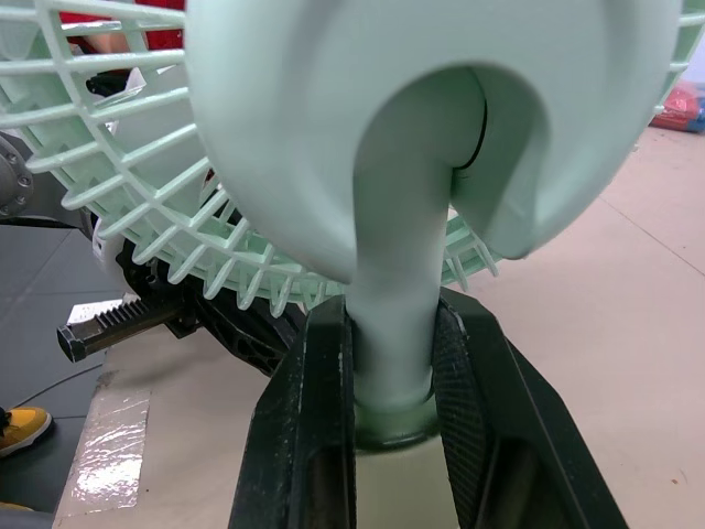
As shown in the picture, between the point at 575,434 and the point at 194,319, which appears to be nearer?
the point at 575,434

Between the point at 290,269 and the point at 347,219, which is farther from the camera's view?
the point at 290,269

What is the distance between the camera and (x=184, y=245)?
8.7 centimetres

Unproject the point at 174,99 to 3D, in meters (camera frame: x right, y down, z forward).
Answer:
(-0.032, -0.030, 0.077)

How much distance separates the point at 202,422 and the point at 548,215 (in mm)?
196

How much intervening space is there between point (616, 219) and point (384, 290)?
1.163 ft

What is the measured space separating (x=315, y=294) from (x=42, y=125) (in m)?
0.06

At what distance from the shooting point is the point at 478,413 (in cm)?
6.1

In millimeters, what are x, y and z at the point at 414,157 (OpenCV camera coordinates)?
(8, -15, 60)

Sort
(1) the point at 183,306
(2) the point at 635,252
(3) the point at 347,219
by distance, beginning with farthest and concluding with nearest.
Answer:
(2) the point at 635,252, (1) the point at 183,306, (3) the point at 347,219

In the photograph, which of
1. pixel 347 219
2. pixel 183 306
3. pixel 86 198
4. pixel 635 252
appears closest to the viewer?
pixel 347 219

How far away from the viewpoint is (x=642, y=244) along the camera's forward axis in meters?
0.33

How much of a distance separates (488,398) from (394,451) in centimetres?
3.6

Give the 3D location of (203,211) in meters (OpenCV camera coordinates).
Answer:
(-0.030, -0.011, 0.085)

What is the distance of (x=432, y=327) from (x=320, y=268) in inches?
1.37

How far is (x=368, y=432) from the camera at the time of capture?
0.296 feet

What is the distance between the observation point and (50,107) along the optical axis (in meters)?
0.07

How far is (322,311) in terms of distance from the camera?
7.8 cm

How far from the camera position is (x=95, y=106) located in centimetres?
7.2

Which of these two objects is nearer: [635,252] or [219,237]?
[219,237]

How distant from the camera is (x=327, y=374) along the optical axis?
0.214ft

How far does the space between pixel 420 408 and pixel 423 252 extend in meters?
0.04

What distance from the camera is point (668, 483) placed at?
7.13 inches
